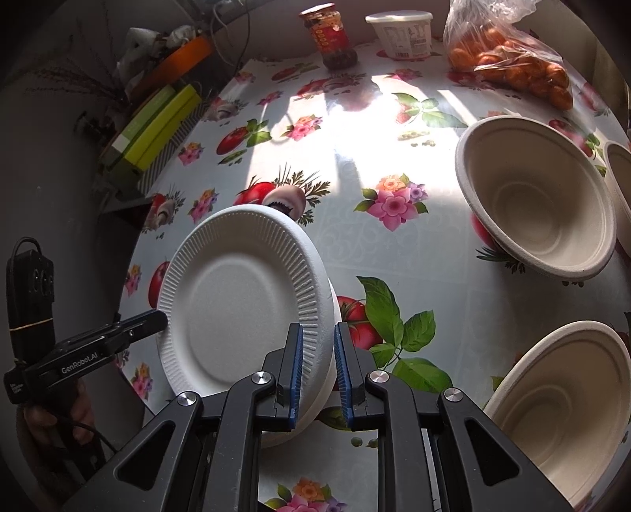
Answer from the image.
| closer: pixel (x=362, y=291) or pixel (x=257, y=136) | pixel (x=362, y=291) |
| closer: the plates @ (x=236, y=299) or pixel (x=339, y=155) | the plates @ (x=236, y=299) |
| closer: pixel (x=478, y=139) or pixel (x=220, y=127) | pixel (x=478, y=139) |
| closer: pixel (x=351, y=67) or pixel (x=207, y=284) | pixel (x=207, y=284) |
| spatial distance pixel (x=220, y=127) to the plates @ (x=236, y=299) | 401 mm |
